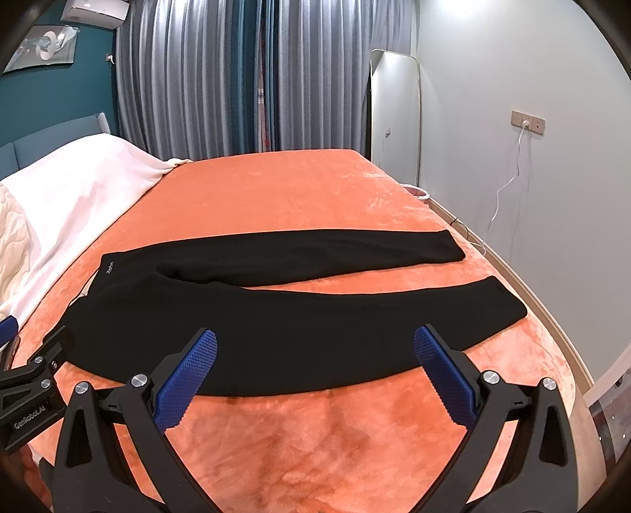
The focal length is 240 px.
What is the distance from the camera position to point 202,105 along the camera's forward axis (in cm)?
160.2

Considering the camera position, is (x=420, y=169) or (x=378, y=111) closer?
(x=420, y=169)

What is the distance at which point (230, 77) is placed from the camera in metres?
1.495

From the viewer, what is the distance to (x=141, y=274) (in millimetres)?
387

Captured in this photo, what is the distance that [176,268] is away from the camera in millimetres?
404

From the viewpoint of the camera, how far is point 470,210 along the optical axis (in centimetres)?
135.9

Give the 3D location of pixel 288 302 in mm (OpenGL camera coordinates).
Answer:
(-36, -67, -354)

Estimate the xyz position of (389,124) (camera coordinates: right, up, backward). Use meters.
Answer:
(0.875, 1.504, -2.369)

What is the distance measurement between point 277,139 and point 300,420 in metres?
2.006

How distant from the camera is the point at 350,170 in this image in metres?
1.049

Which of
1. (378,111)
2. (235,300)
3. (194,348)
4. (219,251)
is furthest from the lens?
(378,111)

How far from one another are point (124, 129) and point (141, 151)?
114.4cm

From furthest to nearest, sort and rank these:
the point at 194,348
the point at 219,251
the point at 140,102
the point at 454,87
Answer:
the point at 140,102, the point at 454,87, the point at 219,251, the point at 194,348

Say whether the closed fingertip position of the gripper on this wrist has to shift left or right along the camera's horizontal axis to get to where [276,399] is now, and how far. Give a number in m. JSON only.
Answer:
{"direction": "left", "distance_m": 0.042}

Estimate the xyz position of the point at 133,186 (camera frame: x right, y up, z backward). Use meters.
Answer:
(-0.854, 0.335, -0.883)

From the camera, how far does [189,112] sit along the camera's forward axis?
1617 millimetres

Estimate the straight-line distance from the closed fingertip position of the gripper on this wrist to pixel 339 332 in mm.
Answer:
199

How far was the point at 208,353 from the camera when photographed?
0.102 m

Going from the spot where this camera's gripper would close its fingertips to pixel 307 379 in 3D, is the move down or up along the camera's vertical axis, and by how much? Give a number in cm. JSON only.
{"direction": "down", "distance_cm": 10.5}

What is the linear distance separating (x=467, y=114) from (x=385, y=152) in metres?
1.458

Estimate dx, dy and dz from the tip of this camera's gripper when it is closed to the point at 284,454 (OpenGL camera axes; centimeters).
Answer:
(-2.9, -16.0, -5.0)

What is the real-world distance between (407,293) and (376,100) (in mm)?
3059

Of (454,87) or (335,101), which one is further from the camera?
(335,101)

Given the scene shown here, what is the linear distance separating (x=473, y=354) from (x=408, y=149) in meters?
2.297

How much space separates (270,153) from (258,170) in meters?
0.437

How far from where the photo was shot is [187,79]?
1.438 meters

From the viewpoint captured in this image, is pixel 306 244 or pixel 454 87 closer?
pixel 306 244
